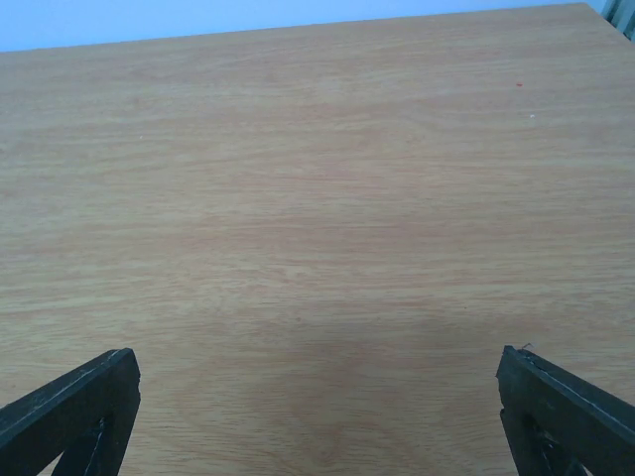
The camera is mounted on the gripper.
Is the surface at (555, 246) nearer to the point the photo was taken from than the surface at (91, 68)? Yep
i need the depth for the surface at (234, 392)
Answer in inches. Around 6.3 inches
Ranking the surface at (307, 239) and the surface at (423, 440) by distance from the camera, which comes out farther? The surface at (307, 239)
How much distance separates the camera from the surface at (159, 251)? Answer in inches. Around 8.4 inches
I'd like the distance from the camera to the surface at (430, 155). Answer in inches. Around 9.8 inches
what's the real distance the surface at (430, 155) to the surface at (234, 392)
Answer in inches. Around 7.1 inches
